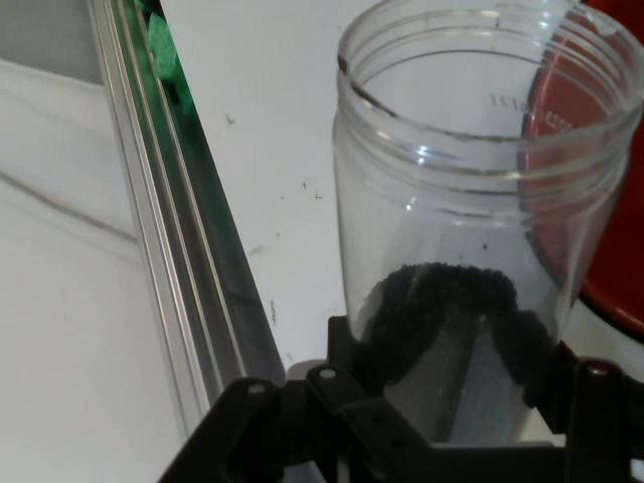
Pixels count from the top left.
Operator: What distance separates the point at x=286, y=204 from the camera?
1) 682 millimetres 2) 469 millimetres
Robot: 2
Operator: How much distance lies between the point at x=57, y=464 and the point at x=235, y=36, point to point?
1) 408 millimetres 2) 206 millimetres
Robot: 1
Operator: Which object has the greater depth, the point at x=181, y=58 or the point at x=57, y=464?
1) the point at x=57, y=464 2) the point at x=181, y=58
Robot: 2
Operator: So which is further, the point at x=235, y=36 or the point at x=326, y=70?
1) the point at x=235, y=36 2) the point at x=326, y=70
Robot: 1
